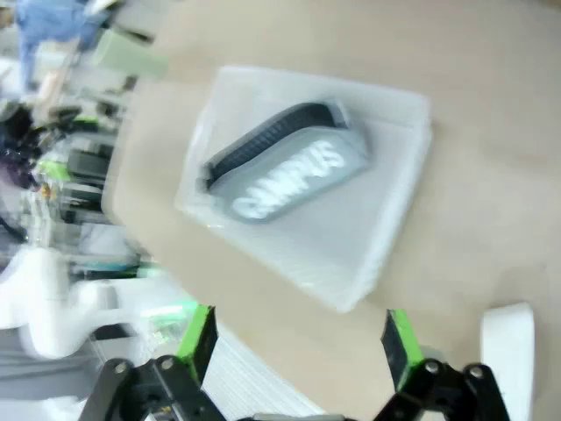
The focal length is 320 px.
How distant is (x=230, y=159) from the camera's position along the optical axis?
1.081 feet

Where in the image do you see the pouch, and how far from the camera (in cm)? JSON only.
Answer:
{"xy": [294, 171], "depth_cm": 30.9}

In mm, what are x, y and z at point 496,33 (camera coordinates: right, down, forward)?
(240, -203, 243)

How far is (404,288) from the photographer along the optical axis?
0.310m

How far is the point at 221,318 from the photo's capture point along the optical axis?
46.1 cm

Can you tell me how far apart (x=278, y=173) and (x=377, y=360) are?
0.227 metres

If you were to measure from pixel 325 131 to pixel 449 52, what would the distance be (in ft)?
0.605

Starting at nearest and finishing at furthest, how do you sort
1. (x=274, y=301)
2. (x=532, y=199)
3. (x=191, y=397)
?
(x=191, y=397), (x=532, y=199), (x=274, y=301)

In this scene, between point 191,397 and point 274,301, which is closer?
point 191,397

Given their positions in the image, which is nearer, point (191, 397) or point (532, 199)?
point (191, 397)

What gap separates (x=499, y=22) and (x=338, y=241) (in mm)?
318

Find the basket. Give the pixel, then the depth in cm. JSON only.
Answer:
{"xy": [386, 237], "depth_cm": 28.5}

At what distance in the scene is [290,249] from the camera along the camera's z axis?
1.216 ft

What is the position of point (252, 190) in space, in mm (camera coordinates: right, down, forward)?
(-25, -31, 334)

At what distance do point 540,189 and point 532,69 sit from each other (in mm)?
126

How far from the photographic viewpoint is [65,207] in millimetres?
1530

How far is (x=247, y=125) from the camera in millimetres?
426

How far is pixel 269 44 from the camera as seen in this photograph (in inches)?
17.71

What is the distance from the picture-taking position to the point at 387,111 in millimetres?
295
